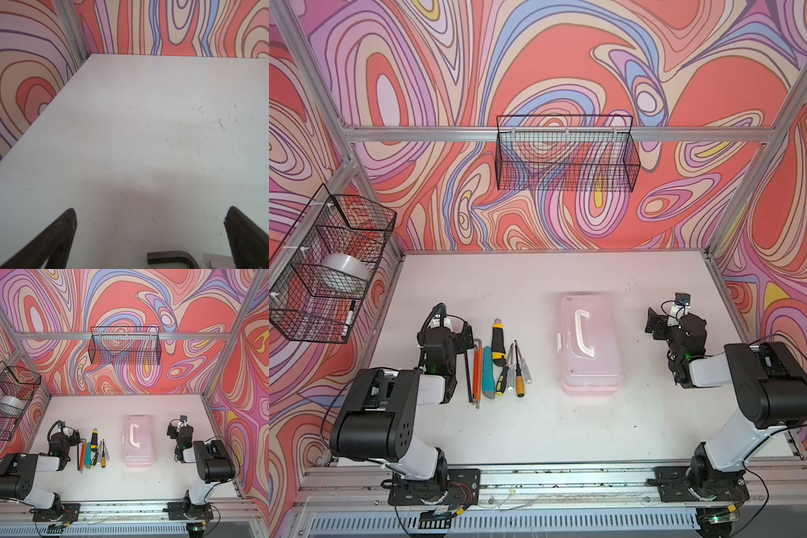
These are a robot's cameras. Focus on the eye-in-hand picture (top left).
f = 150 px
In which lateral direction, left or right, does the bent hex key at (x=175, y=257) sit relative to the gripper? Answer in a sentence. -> I'm going with right.
